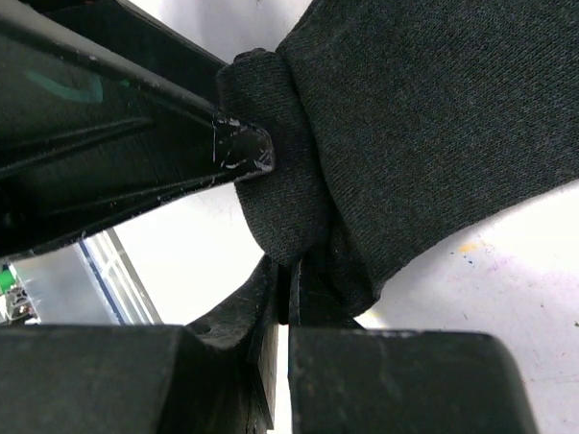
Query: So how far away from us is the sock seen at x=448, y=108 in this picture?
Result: 4.0 inches or so.
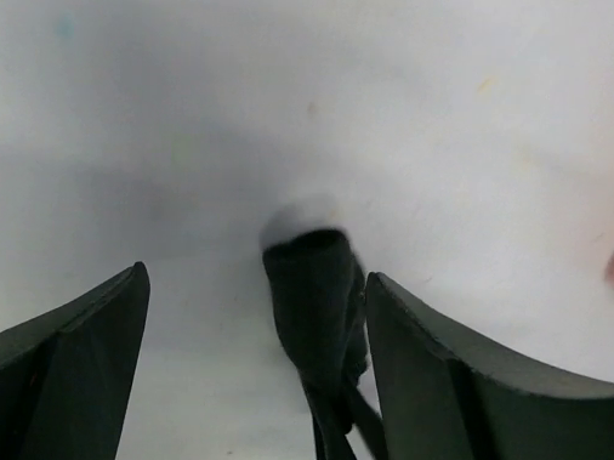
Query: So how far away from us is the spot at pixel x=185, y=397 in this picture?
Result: 9.4 inches or so.
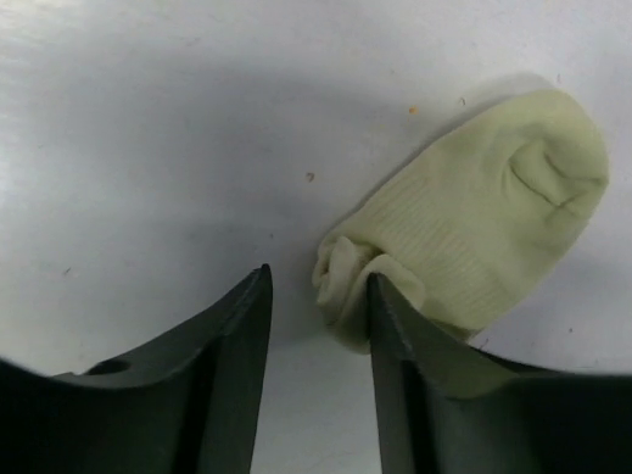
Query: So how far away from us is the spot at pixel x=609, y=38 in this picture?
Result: 7.5 inches or so.
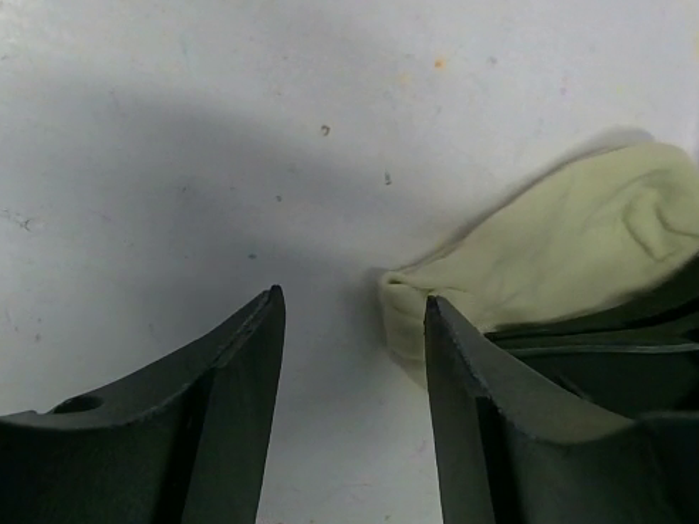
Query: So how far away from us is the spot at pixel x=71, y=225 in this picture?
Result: 5.1 inches or so.
